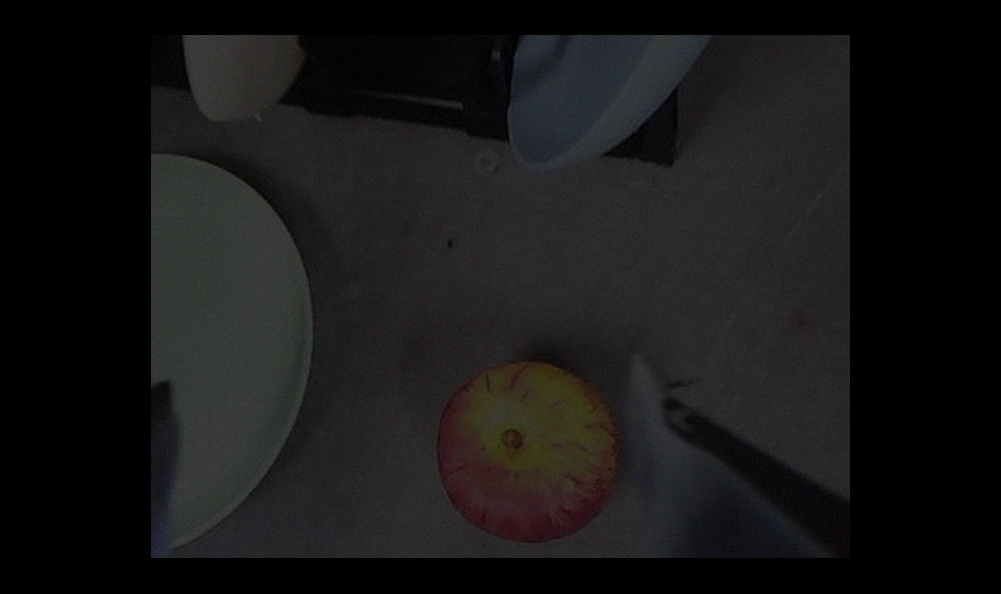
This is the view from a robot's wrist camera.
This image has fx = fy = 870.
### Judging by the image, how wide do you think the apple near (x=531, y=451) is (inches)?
2.8 in

